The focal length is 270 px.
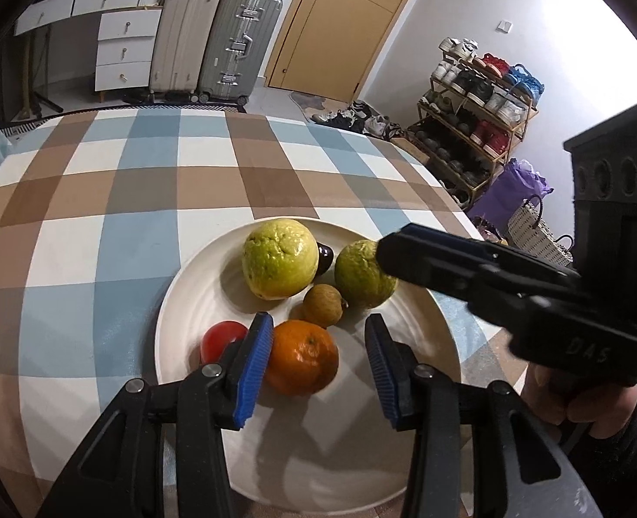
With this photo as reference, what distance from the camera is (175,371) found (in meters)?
0.110

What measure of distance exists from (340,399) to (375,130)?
193.2 cm

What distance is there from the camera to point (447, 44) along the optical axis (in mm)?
1113

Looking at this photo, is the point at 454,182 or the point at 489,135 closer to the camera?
the point at 489,135

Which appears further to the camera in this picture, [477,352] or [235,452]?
[477,352]

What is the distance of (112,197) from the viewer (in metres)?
0.168

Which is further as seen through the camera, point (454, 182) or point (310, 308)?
point (454, 182)

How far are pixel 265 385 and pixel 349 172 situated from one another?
0.272 m

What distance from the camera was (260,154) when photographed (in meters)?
0.278

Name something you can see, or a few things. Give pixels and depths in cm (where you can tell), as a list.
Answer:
- orange [303, 356]: 11.8 cm
- dark small fruit [326, 256]: 18.3 cm
- tomato [221, 341]
- greener guava [364, 274]: 16.5 cm
- plate [188, 300]: 13.6 cm
- big yellow guava [280, 259]: 14.2 cm

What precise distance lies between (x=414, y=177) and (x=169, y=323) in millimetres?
410

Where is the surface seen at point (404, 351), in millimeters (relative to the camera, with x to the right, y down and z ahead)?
(32, 35, 91)

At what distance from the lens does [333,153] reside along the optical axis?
0.343 metres

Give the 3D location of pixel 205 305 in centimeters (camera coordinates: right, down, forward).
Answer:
(-6.6, 2.8, 14.5)

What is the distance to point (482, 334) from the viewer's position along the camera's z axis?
23.2cm

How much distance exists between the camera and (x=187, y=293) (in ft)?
0.445

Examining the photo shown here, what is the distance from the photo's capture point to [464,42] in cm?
102.5

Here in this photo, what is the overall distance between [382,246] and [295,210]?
12.6 cm
